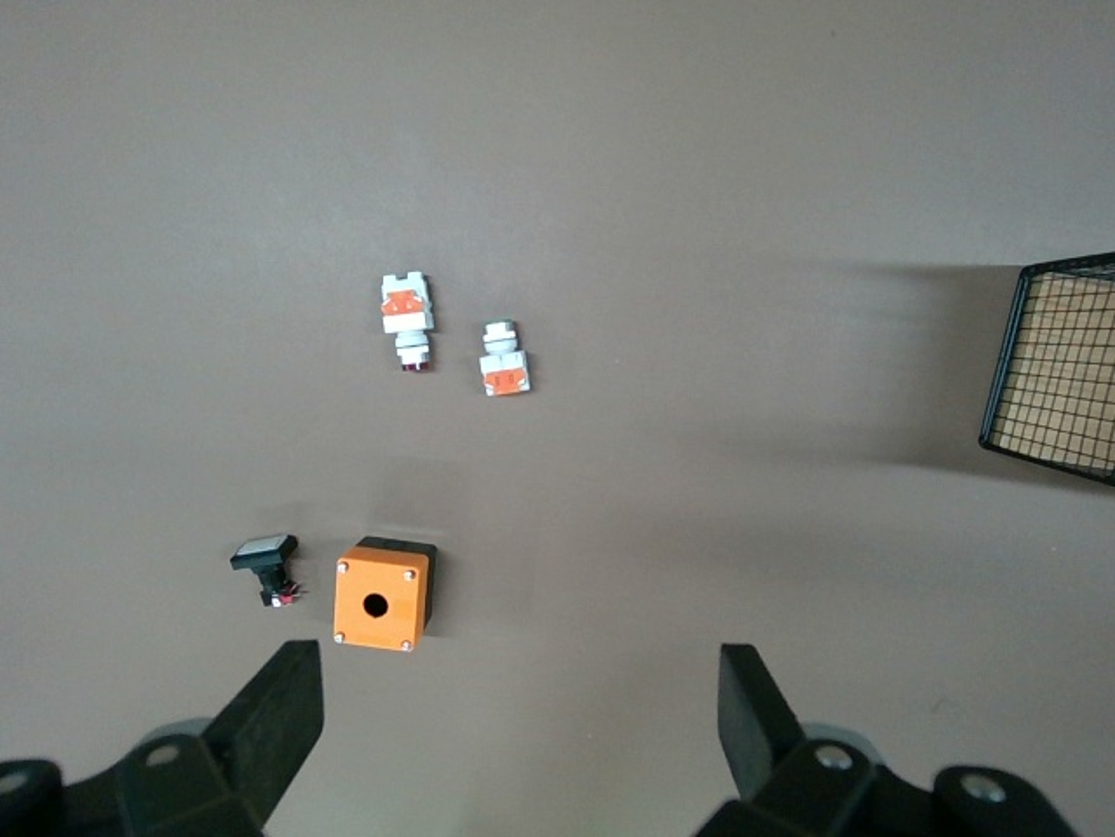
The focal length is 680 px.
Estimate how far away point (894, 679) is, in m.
0.625
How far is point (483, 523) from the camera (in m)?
0.625
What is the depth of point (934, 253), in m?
0.572
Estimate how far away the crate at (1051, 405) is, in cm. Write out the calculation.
True span ≈ 16.5 cm
Edge pixels: (1047, 264), (1047, 464)
Apparent span = 464 - 264 = 200 px
Depth = focal length · true span / apparent span = 680 · 16.5 / 200 = 56.1 cm
